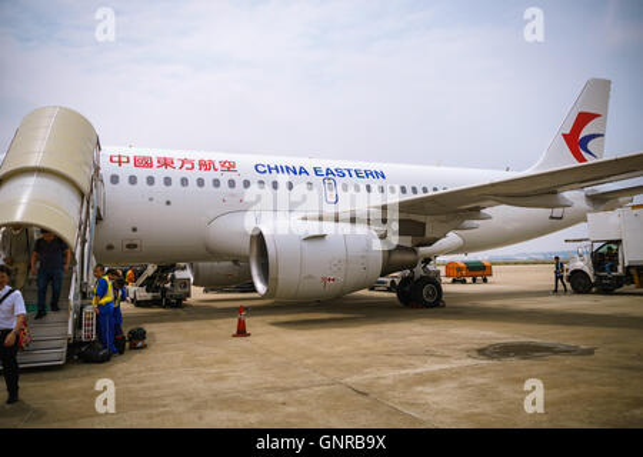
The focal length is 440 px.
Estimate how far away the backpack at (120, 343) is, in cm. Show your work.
Edge pixels: (120, 334), (120, 354)
Actual size: about 28.3 cm
Size in the image = 354 - 334 = 20 px
Depth = focal length * actual size / size in the image = 440 * 28.3 / 20 = 622.6 cm
